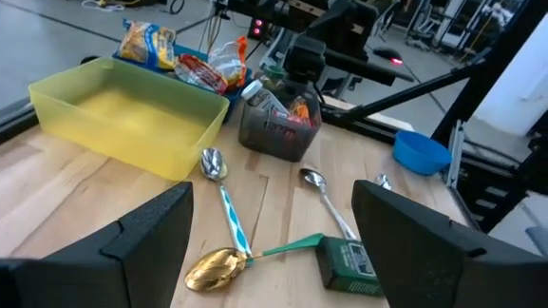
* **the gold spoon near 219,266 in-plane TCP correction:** 3.9 cm left; 18.3 cm down
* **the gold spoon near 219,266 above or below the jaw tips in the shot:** below
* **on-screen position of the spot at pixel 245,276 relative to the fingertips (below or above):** below
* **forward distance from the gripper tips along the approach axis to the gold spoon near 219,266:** 16.4 cm
